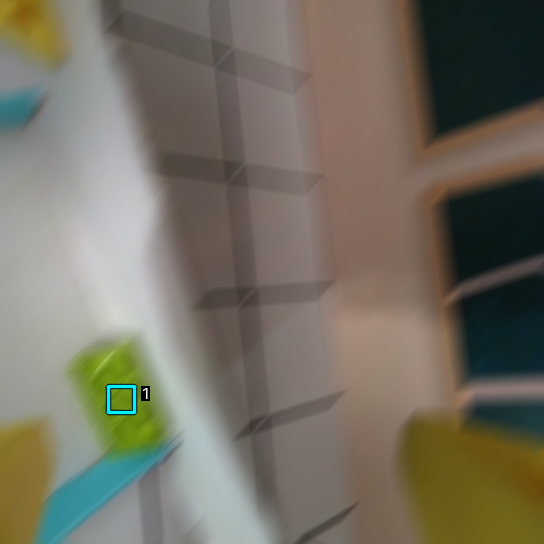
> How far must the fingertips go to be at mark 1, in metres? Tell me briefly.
Straight-line range from the fingertips to mark 1: 0.174 m.
